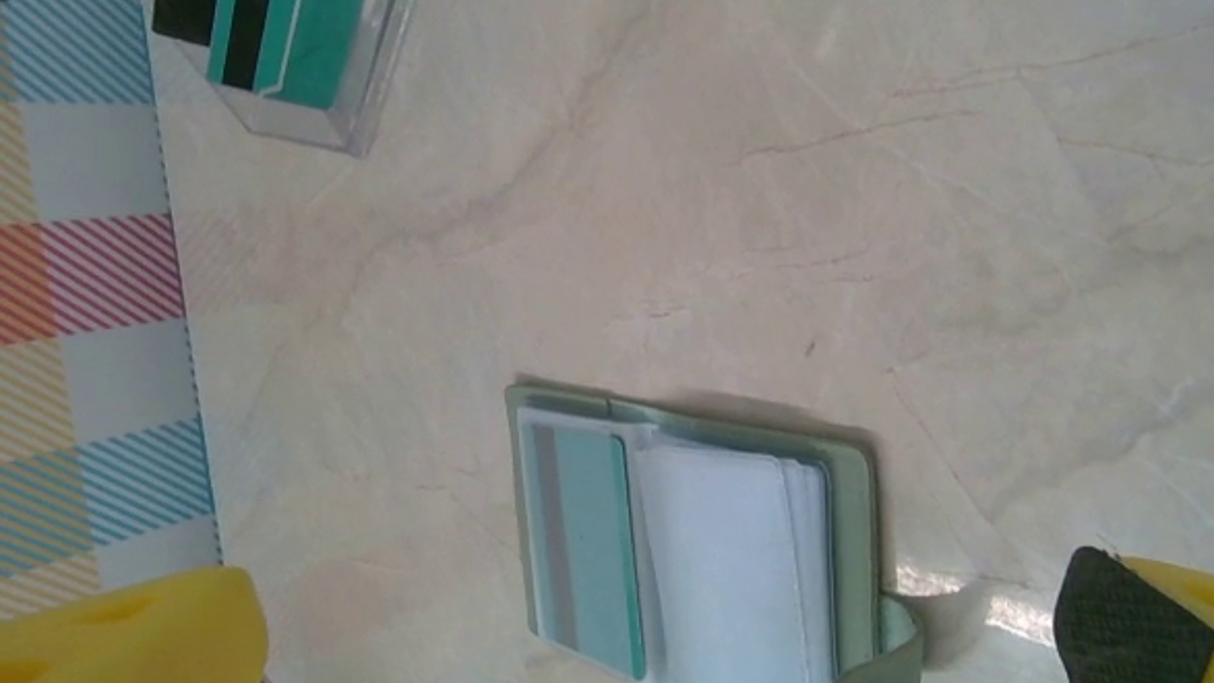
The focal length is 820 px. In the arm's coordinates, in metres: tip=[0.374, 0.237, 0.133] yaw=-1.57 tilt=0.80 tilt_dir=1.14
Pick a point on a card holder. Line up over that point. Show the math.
Card holder: pixel (700, 553)
Going straight down, the gripper lands at: (1040, 390)
Error right in the picture ≈ -0.091 m
Error up in the picture ≈ -0.064 m
Picture right, in the arm's axes = (cos(yaw), sin(yaw)) = (cos(-1.57), sin(-1.57)) = (0.001, -1.000)
Picture up, in the arm's axes = (-sin(yaw), cos(yaw)) = (1.000, 0.001)
Move = error right × picture right + error up × picture up = -0.091 × (0.001, -1.000) + (-0.064) × (1.000, 0.001) = (-0.064, 0.091) m
Goal = tip + move = (0.374, 0.237) + (-0.064, 0.091) = (0.310, 0.328) m
Length of the move = √((-0.064)² + 0.091²) = 0.111 m
Already lined up (within 0.02 m)? 0.111 ≥ 0.02, so no
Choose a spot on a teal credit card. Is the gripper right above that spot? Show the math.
Teal credit card: pixel (575, 483)
Going straight down, the gripper lands at: (1040, 390)
Error right in the picture ≈ -0.152 m
Error up in the picture ≈ -0.060 m
Picture right, in the arm's axes = (cos(yaw), sin(yaw)) = (cos(-1.57), sin(-1.57)) = (0.001, -1.000)
Picture up, in the arm's axes = (-sin(yaw), cos(yaw)) = (1.000, 0.001)
Move = error right × picture right + error up × picture up = -0.152 × (0.001, -1.000) + (-0.060) × (1.000, 0.001) = (-0.060, 0.152) m
Goal = tip + move = (0.374, 0.237) + (-0.060, 0.152) = (0.314, 0.389) m
Length of the move = √((-0.060)² + 0.152²) = 0.163 m
Lined up (within 0.02 m)? 0.163 ≥ 0.02, so no
